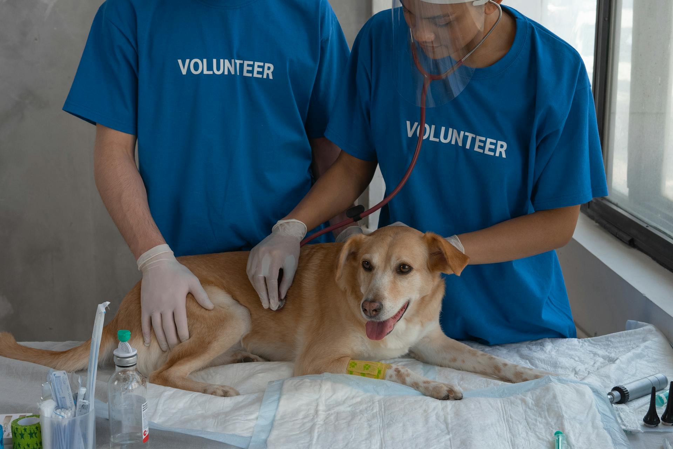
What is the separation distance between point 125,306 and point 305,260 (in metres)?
0.57

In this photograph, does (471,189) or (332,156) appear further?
(332,156)

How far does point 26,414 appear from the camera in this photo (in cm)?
121

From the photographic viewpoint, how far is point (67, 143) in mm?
2896

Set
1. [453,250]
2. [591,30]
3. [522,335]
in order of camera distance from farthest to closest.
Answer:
[591,30] → [522,335] → [453,250]

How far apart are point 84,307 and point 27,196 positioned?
2.18ft

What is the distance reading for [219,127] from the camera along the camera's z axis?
5.74ft

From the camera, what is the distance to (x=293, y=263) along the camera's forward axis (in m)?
1.72

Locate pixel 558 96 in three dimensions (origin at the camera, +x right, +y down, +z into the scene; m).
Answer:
(0.57, -0.33, 1.45)

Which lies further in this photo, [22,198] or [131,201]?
[22,198]

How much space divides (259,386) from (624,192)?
195 centimetres

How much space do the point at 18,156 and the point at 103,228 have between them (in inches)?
21.4

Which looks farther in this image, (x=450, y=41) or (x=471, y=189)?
(x=471, y=189)

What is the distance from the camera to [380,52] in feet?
5.43

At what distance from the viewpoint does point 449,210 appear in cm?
169

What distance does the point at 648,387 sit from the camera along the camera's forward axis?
4.46ft

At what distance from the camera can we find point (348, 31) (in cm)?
275

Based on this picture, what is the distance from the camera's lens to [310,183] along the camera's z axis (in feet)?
6.31

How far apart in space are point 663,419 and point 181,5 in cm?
166

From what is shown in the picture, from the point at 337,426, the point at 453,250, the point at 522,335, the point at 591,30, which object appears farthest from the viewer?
the point at 591,30

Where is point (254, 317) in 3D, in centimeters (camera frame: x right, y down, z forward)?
(-26, 30, 182)

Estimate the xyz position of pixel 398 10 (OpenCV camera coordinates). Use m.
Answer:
(0.15, -0.53, 1.40)

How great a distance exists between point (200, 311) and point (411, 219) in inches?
27.2
